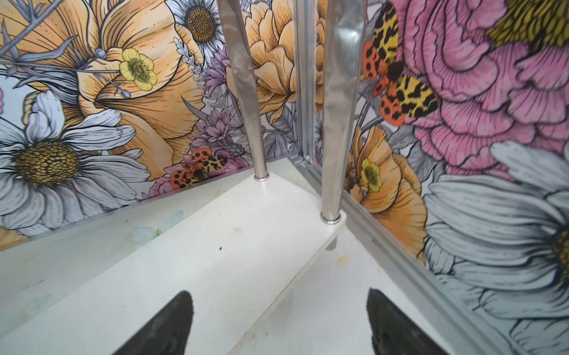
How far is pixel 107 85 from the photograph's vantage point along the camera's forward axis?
37.3 cm

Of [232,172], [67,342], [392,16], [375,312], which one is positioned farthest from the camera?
[232,172]

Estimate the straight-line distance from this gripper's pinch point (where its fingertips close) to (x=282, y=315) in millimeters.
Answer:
208

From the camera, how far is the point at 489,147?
0.217 meters

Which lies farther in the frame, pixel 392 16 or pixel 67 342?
pixel 392 16

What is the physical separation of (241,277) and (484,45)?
34.9 centimetres

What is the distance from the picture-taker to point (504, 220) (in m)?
0.224

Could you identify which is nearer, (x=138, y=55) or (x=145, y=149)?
(x=138, y=55)

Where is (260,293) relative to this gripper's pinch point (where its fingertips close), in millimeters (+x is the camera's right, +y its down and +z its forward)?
(-21, 63, 135)

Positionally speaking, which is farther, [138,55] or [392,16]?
[138,55]

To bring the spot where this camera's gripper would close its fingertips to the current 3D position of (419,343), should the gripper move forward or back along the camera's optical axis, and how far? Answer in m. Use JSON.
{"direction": "back", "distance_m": 0.032}

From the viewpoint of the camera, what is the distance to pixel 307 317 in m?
0.264

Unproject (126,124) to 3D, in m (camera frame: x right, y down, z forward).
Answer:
(-0.318, -0.124, 0.416)

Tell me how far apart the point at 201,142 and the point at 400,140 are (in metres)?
0.429

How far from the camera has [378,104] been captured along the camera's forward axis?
1.104 ft

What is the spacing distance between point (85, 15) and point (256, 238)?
431mm

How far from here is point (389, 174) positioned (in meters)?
0.361

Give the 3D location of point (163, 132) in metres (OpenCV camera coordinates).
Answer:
(-0.262, -0.117, 0.452)

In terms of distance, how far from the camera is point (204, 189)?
49.6 cm

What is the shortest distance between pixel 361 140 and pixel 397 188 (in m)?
0.114

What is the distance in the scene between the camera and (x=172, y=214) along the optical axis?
43.9 cm

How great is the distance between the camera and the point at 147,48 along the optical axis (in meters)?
0.368

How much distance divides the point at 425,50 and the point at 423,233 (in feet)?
0.823

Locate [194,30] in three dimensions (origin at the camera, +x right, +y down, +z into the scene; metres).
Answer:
(-0.162, -0.282, 0.380)

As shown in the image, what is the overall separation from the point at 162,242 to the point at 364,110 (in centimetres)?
40.2

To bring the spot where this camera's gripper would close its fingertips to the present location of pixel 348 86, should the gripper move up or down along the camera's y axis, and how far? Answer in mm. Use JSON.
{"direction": "up", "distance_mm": 138}

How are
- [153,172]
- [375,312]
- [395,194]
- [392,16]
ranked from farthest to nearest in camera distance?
1. [153,172]
2. [395,194]
3. [392,16]
4. [375,312]
